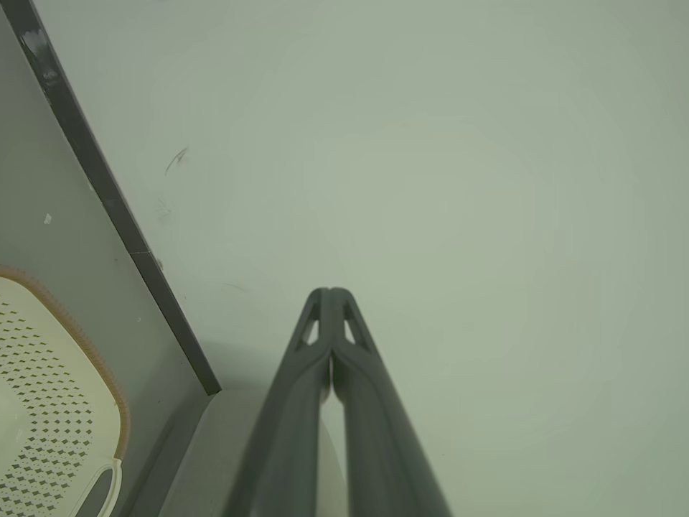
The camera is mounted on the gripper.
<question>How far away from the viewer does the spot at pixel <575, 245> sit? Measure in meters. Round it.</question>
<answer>Approximately 0.55 meters.</answer>
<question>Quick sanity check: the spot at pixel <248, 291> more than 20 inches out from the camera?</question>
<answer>Yes</answer>
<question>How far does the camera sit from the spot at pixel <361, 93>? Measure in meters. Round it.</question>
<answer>Close to 0.47 meters.</answer>
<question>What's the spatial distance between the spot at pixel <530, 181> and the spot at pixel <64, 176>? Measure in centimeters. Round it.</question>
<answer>Around 71 centimeters, point to point.</answer>
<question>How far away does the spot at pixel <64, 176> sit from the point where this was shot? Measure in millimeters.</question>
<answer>Around 520 millimeters.</answer>
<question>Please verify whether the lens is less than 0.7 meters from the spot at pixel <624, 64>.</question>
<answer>Yes</answer>
